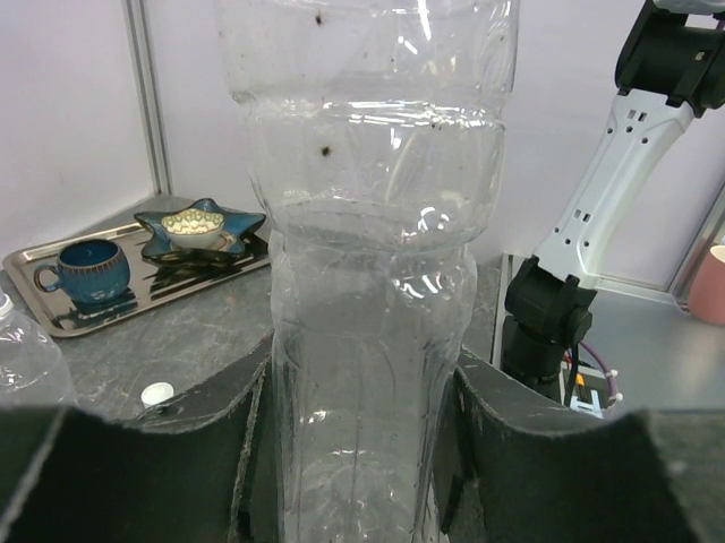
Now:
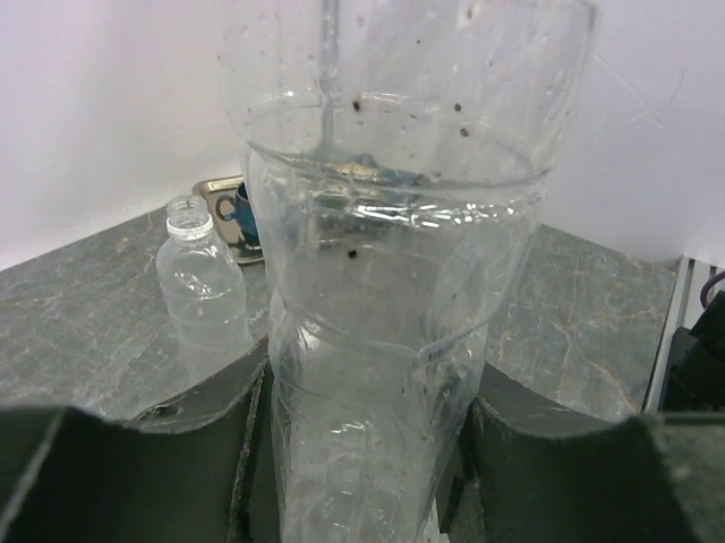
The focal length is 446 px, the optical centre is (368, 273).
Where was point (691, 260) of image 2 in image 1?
[510, 256]
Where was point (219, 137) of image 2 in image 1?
[30, 200]
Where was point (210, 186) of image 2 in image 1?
[26, 255]
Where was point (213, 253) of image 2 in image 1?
[18, 337]
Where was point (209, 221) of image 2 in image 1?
[6, 302]
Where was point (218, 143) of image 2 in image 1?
[30, 207]
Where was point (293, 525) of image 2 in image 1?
moved
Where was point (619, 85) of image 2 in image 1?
hidden
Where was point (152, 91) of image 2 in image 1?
out of view
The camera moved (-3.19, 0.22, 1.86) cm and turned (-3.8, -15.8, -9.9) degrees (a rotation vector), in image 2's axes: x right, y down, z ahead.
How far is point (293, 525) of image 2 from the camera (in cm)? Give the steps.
Same point in image 1: it moved, so can't triangulate
Depth by eye ≈ 7.8 cm
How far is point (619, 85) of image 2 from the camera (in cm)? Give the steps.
Same point in image 1: hidden, so can't triangulate
Depth by eye ≈ 63.5 cm
